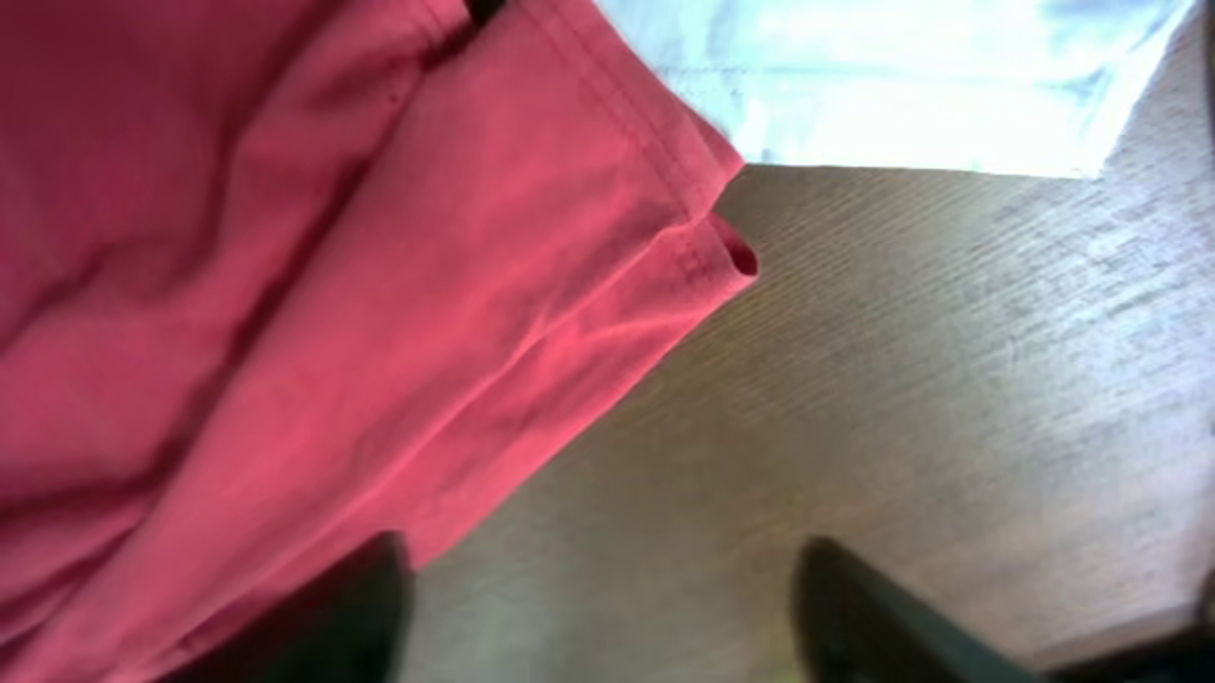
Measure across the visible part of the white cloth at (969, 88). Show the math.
Physical size ≈ 12.9 cm
Endpoints: (671, 88), (1143, 88)
Size in pixels = 1143 − 671 = 472 px
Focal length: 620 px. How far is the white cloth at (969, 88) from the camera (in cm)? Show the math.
Distance from the camera = focal length × physical size ÷ size in pixels = 620 × 12.9 ÷ 472 = 16.9 cm
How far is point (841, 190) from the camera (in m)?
0.192
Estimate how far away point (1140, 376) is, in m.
0.208
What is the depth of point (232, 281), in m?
0.202
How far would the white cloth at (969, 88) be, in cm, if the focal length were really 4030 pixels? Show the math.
Distance from the camera = focal length × physical size ÷ size in pixels = 4030 × 12.9 ÷ 472 = 110.1 cm
